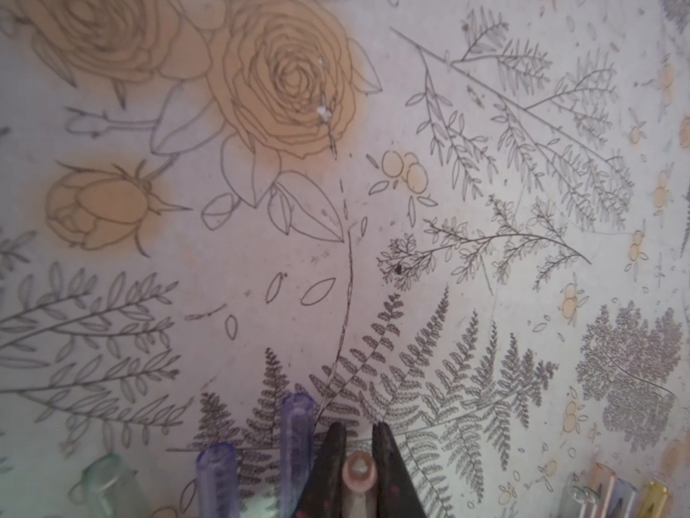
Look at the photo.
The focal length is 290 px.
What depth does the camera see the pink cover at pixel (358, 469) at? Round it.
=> 3 inches
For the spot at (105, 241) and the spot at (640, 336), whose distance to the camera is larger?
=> the spot at (640, 336)
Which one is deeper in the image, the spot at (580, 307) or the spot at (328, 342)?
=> the spot at (580, 307)
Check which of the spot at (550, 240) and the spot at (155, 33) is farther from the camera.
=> the spot at (550, 240)
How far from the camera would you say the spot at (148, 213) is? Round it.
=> 3 inches
